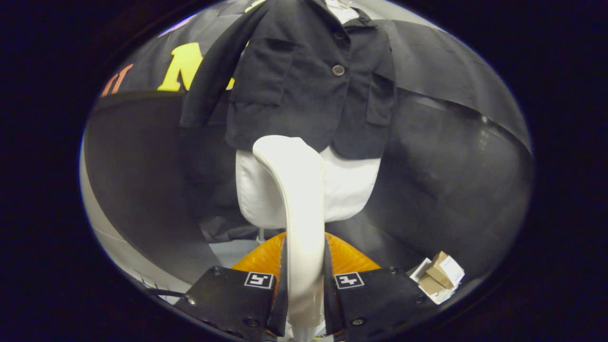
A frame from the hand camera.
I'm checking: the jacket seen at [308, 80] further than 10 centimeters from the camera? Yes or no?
Yes.
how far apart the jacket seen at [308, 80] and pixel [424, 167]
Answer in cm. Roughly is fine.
53 centimeters.
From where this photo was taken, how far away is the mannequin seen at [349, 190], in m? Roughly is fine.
0.33 meters.
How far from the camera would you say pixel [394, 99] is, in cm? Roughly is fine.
29 centimeters.
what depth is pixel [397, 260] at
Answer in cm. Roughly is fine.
54 centimeters.
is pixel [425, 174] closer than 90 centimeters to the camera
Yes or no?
Yes.
